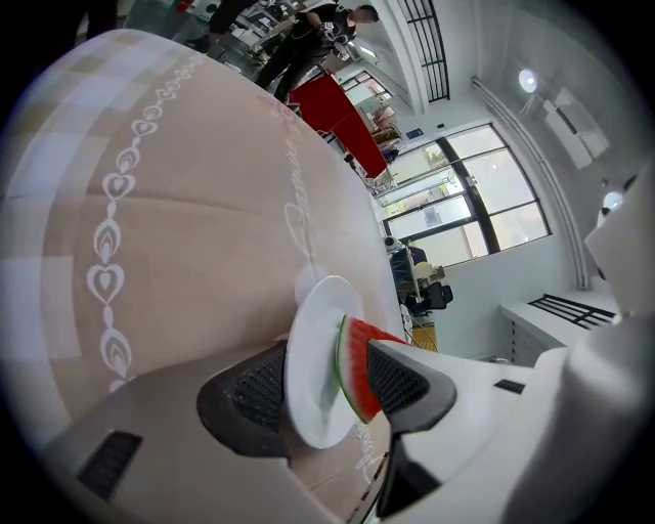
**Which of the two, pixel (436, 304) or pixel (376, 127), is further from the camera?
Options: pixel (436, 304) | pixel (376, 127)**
pixel (436, 304)

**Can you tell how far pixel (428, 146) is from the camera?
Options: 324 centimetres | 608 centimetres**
324 centimetres

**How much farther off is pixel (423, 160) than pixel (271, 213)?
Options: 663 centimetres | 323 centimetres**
323 centimetres

